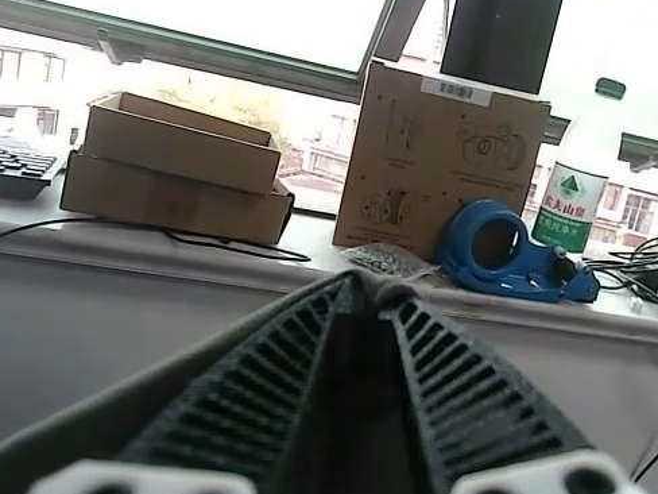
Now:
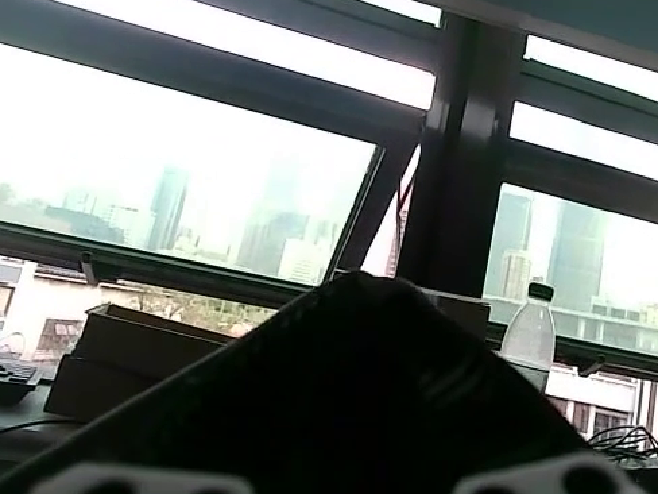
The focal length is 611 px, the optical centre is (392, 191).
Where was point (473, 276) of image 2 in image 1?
[532, 68]
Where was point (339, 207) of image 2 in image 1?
out of view
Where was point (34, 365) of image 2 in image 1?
[53, 154]
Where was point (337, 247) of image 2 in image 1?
[376, 30]
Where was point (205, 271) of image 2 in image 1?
[235, 52]
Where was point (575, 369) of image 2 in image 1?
[626, 164]
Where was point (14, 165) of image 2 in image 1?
out of view
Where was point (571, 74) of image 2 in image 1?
out of view
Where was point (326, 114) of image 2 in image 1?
out of view
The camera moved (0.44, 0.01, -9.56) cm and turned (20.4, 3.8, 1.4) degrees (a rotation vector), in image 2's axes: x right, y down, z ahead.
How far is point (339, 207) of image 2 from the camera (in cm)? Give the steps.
Match in image 1: out of view, so can't triangulate
Estimated depth ~ 102.7 cm
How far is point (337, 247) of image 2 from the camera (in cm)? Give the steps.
Match in image 1: (376, 30)
Lens distortion: small
Without the rotation = (376, 30) rotated by (-20.4, -3.8, -1.4) degrees = (335, 252)
Shift in y = 252 - 247 = 5 px, too small to triangulate
Estimated depth ~ 104.0 cm
